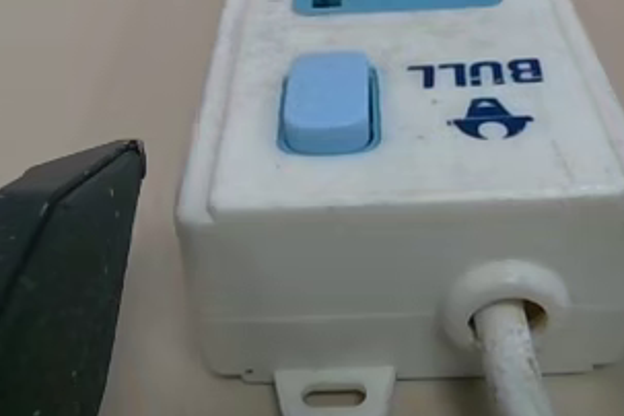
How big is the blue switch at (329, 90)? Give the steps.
Physical size ~ 1.3 cm
Opposite edges: (329, 52), (329, 153)
Size in pixels = 153 - 52 = 101 px
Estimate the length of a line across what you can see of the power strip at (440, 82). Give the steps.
Physical size ~ 5.8 cm
Opposite edges: (190, 155), (587, 40)
Size in pixels = sqrt((587 - 190)**2 + (155 - 40)**2) = 413 px
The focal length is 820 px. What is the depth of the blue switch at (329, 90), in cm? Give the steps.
Distance from the camera = focal length * physical size / size in pixels = 820 * 1.3 / 101 = 10.6 cm
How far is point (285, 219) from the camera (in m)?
0.098
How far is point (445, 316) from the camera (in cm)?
10.6
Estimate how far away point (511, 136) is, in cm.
10.3
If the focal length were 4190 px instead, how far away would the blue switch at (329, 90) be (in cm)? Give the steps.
Distance from the camera = focal length * physical size / size in pixels = 4190 * 1.3 / 101 = 53.9 cm
